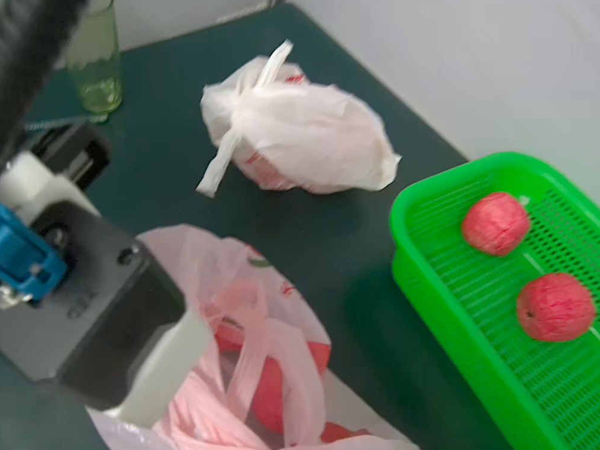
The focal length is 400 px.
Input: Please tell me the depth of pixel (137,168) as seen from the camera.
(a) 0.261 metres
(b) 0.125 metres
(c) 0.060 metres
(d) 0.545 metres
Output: d
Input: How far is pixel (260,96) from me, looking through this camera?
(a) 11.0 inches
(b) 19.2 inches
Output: b
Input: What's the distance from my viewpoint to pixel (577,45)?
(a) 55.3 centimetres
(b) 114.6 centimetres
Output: a
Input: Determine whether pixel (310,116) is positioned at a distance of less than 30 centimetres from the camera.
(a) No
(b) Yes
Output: a
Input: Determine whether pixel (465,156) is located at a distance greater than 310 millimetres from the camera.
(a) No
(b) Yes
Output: b
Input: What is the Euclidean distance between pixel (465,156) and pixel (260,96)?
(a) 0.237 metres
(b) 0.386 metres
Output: b
